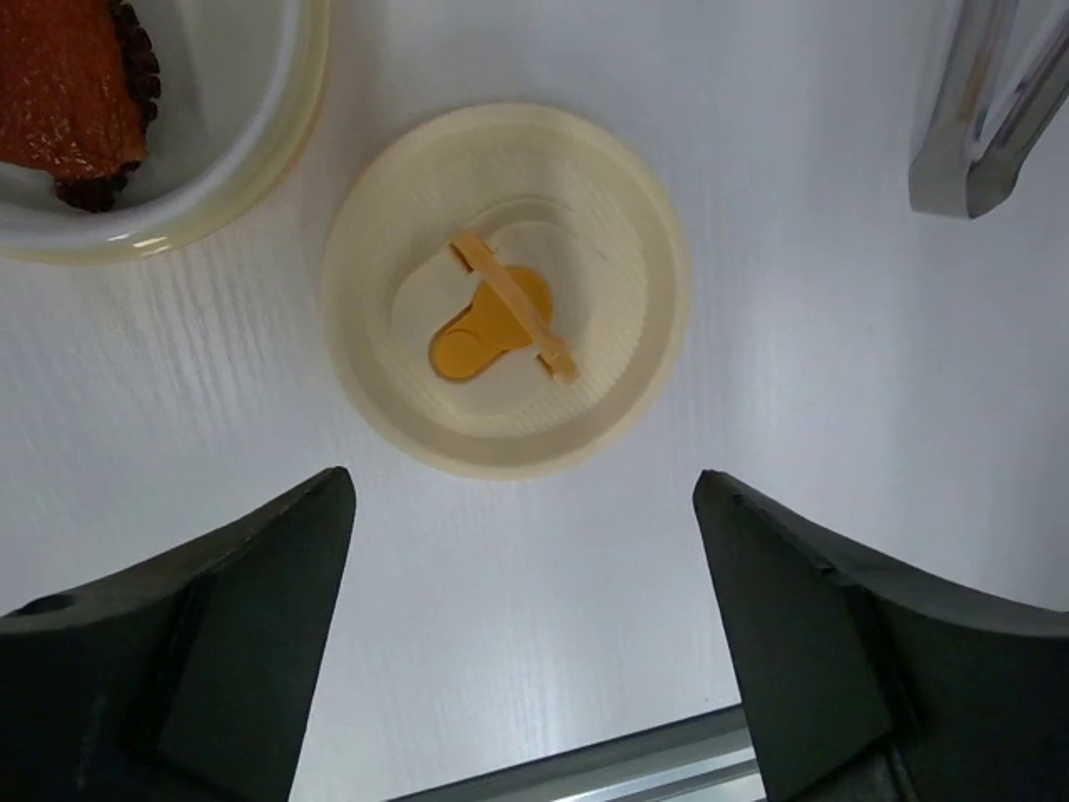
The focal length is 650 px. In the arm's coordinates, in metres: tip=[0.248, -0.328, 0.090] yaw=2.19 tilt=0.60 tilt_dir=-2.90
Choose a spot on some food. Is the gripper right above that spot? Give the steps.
Food: pixel (79, 82)
Spot straight below the gripper: (476, 395)
Offset right in the picture ≈ -0.088 m
Offset up in the picture ≈ 0.086 m
Picture right, in the arm's axes = (cos(yaw), sin(yaw)) = (cos(2.19), sin(2.19)) = (-0.580, 0.814)
Picture up, in the arm's axes = (-sin(yaw), cos(yaw)) = (-0.814, -0.580)
Move = offset right × picture right + offset up × picture up = -0.088 × (-0.580, 0.814) + 0.086 × (-0.814, -0.580) = (-0.019, -0.122) m
Goal = tip + move = (0.248, -0.328) + (-0.019, -0.122) = (0.229, -0.450) m
Distance to move = √((-0.019)² + (-0.122)²) = 0.123 m
Lined up (within 0.02 m)? 0.123 ≥ 0.02, so no
